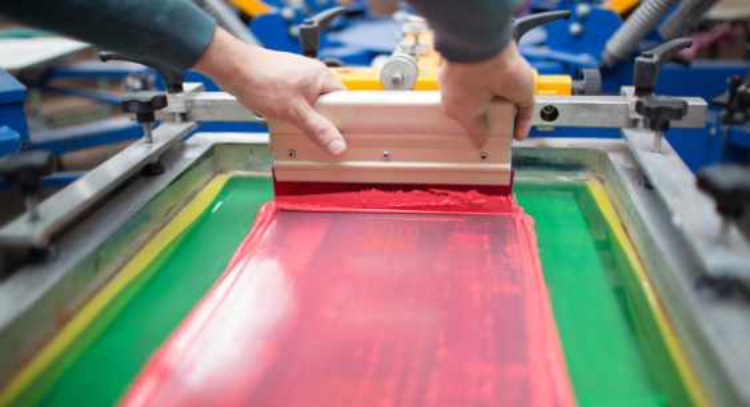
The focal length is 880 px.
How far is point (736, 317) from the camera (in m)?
0.86
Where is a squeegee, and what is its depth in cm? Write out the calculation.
Pixel: (394, 146)
Edge pixels: (272, 149), (509, 146)
Size in pixels = √((509 − 272)² + (149 − 146)²) = 237 px
Physical size ≈ 31.2 cm
Distance from the camera = focal length × physical size ÷ size in pixels = 880 × 31.2 ÷ 237 = 115.8 cm
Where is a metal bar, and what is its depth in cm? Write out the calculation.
Pixel: (541, 111)
Edge pixels: (169, 107), (705, 115)
Size in pixels = √((705 − 169)² + (115 − 107)²) = 536 px
Physical size ≈ 75.3 cm
Distance from the camera = focal length × physical size ÷ size in pixels = 880 × 75.3 ÷ 536 = 123.6 cm
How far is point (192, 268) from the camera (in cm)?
111.6
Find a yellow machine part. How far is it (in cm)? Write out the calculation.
Pixel: (430, 81)
Edge pixels: (335, 71), (572, 87)
Size in pixels = √((572 − 335)² + (87 − 71)²) = 238 px
Physical size ≈ 36.4 cm
Distance from the camera = focal length × physical size ÷ size in pixels = 880 × 36.4 ÷ 238 = 134.6 cm
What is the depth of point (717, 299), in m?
0.88
